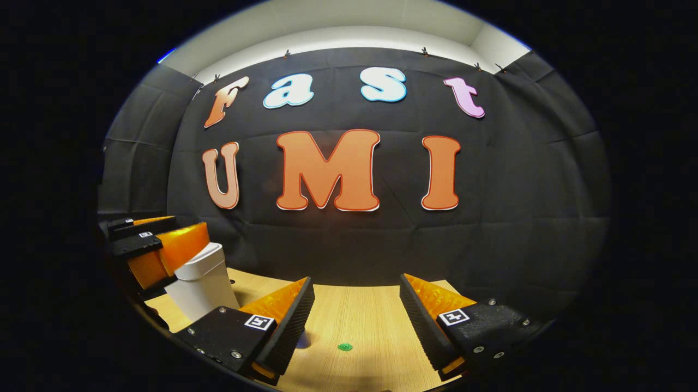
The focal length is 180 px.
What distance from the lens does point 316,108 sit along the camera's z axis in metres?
0.56

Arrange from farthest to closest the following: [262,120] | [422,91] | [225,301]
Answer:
[262,120] → [422,91] → [225,301]

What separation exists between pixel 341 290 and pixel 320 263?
154 millimetres

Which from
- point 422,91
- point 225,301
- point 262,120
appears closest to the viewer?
point 225,301

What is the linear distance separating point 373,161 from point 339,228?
0.940ft

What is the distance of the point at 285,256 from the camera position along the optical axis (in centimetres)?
63.4

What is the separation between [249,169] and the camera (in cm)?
59.9

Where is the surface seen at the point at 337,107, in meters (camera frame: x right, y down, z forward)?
(-0.044, -0.393, 0.556)

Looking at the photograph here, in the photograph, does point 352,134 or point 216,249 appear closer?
point 216,249

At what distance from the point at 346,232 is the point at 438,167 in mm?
415

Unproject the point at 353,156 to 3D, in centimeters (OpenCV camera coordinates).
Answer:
(1.3, -16.7, 55.8)

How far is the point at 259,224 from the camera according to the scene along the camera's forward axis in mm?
622

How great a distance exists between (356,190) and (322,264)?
349mm

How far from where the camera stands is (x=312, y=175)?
0.57 meters

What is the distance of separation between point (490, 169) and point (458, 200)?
0.23 metres

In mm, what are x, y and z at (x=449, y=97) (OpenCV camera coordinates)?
(417, -488, 508)

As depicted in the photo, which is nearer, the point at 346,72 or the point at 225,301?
the point at 225,301

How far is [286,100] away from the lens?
578 millimetres

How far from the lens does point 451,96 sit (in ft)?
1.66

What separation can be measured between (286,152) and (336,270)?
1.767 ft

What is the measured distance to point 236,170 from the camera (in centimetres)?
60.4

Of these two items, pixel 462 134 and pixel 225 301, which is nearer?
pixel 225 301

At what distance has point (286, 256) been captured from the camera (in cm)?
63.4
